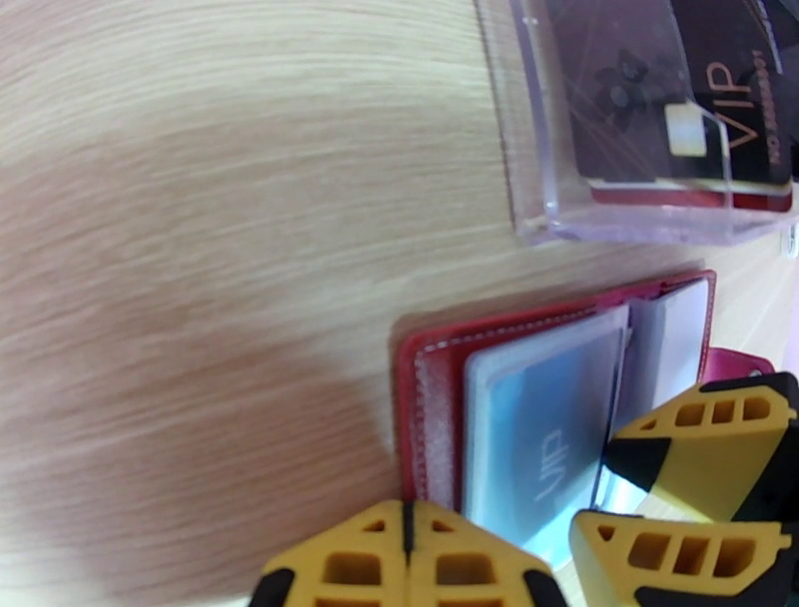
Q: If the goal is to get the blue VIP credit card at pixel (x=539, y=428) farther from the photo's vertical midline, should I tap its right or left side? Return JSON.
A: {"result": "left"}
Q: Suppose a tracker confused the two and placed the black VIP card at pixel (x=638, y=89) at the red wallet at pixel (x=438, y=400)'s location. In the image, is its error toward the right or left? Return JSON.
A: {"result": "left"}
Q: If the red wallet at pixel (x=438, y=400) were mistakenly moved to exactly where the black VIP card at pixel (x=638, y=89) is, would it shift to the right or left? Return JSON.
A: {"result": "right"}
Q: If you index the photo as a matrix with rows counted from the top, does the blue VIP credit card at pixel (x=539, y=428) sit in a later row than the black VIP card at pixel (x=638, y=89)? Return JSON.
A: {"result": "yes"}
